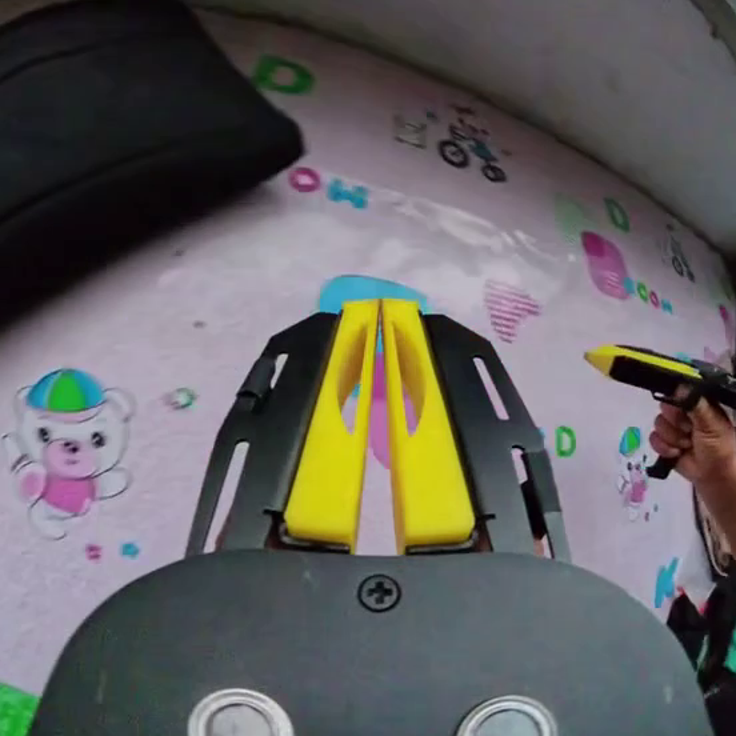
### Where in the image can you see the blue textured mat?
I don't see the blue textured mat anywhere in the frame.

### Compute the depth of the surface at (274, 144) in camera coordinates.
I'd say 25.4 centimetres.

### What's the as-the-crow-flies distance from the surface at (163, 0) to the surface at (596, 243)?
Roughly 66.3 centimetres in a straight line.

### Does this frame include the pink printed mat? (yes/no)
Yes

